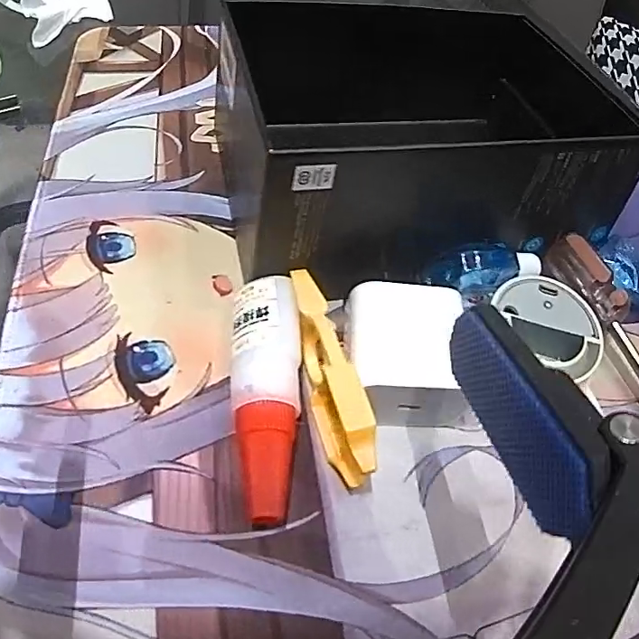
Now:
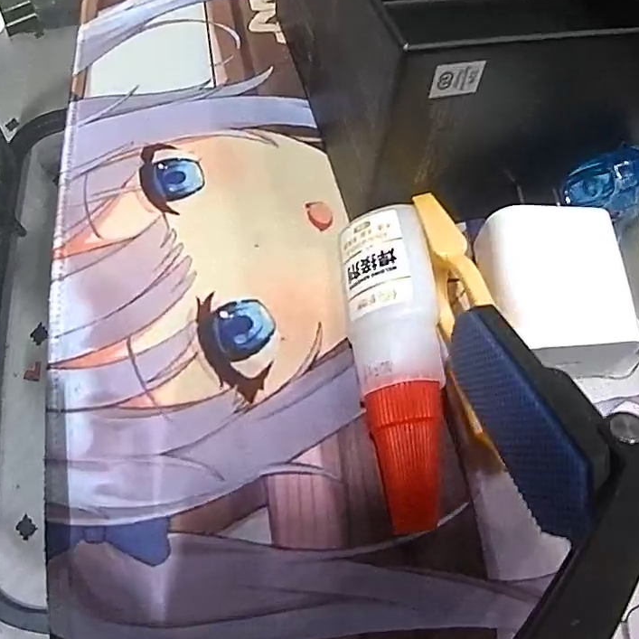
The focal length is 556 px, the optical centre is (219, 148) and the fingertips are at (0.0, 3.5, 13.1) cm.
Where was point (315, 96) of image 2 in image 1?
[233, 195]
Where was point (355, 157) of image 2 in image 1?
[248, 238]
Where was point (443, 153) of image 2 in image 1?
[311, 236]
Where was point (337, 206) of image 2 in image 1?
[237, 280]
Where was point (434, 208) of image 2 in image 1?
[306, 279]
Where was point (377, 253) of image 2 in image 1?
[255, 309]
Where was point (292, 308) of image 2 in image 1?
[190, 350]
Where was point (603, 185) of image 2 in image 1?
[454, 270]
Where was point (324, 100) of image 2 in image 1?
[238, 198]
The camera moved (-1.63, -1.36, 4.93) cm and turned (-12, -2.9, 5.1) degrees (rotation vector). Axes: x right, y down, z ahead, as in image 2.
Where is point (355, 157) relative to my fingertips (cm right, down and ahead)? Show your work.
In image 1: (248, 238)
Lens distortion: small
Corrected for the turn = (248, 238) rotated by (12, 2.9, -5.1) degrees = (279, 117)
Parallax in x = 279 - 355 = -76 px
Pixels from centre = 279 - 219 = 60 px
Depth = (focal length * move right - pixels from centre * move ahead) / parallax = (556 * (-1.63) - 60 * 4.93) / (-76) = (-906.28 - 295.8) / (-76) = -1202.08 / (-76) = 15.8 cm
Right of the camera = (x - centre x) * depth / focal length = (355 - 219) * 15.8 / 556 = 3.9 cm
Down from the camera = (y - centre y) * depth / focal length = (157 - 148) * 15.8 / 556 = 0.3 cm
Offset = (right, down, depth) - fingertips = (3.9, 0.3, 15.8) - (0.0, 3.5, 13.1) = (3.9, -3.2, 2.7) cm
Between the fingers? no
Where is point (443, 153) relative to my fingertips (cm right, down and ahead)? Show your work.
In image 1: (311, 236)
Lens distortion: too large to triangulate
Estimated depth ~ 13.6 cm
Right of the camera ~ 5.8 cm
Down from the camera ~ 0.1 cm
Offset = (right, down, depth) - fingertips = (5.8, 0.1, 13.6) - (0.0, 3.5, 13.1) = (5.8, -3.4, 0.5) cm
Between the fingers? no
